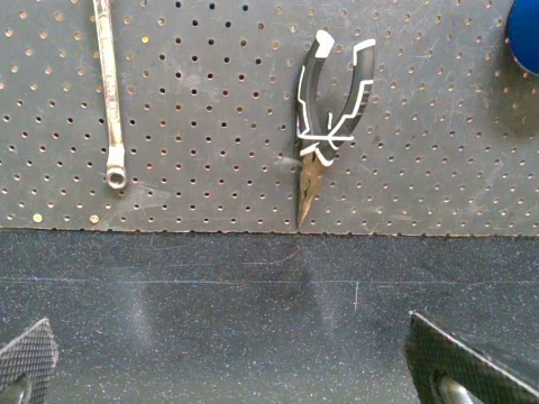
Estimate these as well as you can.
How far away along the pointing direction is the pegboard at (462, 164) from the gripper fingertips?
26.3 cm.

How far away along the pointing direction is the pliers from the gripper fingertips?
21.0 cm.

How far is the pliers displaced sideways from the gripper fingers?
Right 6.5 cm.

How far must I translate sideways so my jaws align with the pegboard?
Right 20.9 cm.

